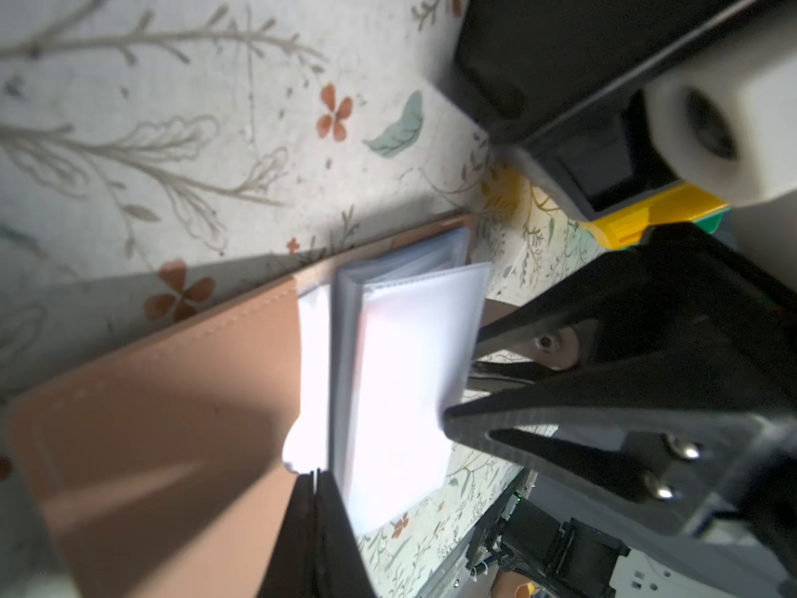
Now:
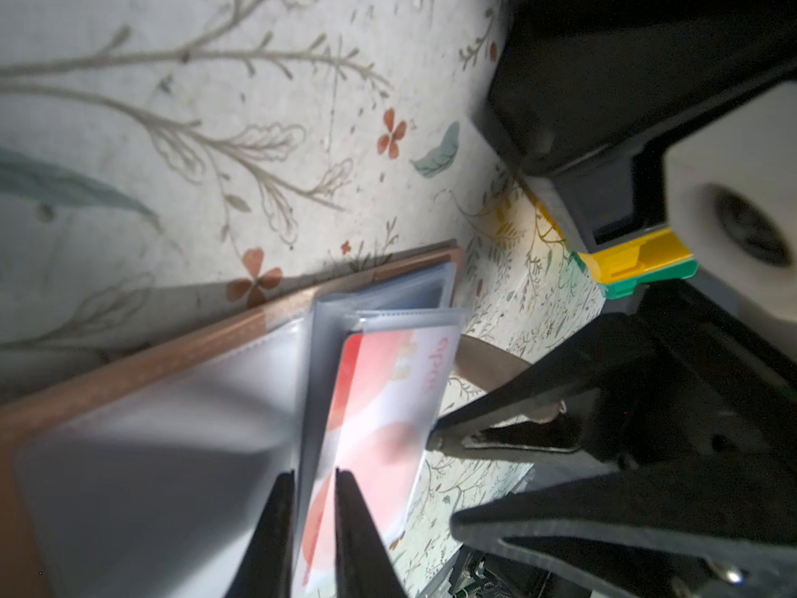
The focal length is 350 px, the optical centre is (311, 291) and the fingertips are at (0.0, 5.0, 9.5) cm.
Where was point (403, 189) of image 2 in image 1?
[358, 173]
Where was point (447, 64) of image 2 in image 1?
[397, 25]
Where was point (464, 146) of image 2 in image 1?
[431, 117]
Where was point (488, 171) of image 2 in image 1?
[465, 141]
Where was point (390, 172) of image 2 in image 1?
[339, 156]
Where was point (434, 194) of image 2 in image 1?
[399, 174]
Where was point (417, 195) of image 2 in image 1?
[378, 178]
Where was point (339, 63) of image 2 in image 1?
[251, 38]
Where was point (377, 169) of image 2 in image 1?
[321, 155]
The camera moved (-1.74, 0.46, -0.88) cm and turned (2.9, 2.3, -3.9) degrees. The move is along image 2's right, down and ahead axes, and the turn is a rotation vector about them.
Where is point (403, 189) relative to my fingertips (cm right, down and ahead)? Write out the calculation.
In image 1: (358, 173)
Lens distortion: small
Corrected for the turn = (358, 173) rotated by (-2.9, -2.3, 3.9) degrees = (350, 196)
Shift in x = 350 - 403 = -53 px
Pixels from centre = 350 - 311 = 39 px
Depth = (focal length * move right - pixels from centre * move ahead) / shift = (350 * (-1.74) - 39 * (-0.88)) / (-53) = (-609 - (-34.32)) / (-53) = -574.68 / (-53) = 10.8 cm
Right of the camera ~ 2.8 cm
Down from the camera ~ -3.0 cm
Offset = (right, down, depth) - fingertips = (2.8, -3.0, 10.8) - (0.0, 5.0, 9.5) = (2.8, -8.0, 1.3) cm
Between the fingers? no
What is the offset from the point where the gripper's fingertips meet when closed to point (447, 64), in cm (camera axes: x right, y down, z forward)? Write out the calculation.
In image 1: (397, 25)
Lens distortion: small
Corrected for the turn = (397, 25) rotated by (-2.9, -2.3, 3.9) degrees = (396, 60)
Shift in x = 396 - 447 = -51 px
Pixels from centre = 396 - 311 = 85 px
Depth = (focal length * move right - pixels from centre * move ahead) / shift = (350 * (-1.74) - 85 * (-0.88)) / (-51) = (-609 - (-74.8)) / (-51) = -534.2 / (-51) = 10.5 cm
Right of the camera ~ 4.1 cm
Down from the camera ~ -6.4 cm
Offset = (right, down, depth) - fingertips = (4.1, -6.4, 10.5) - (0.0, 5.0, 9.5) = (4.1, -11.4, 1.0) cm
Between the fingers? no
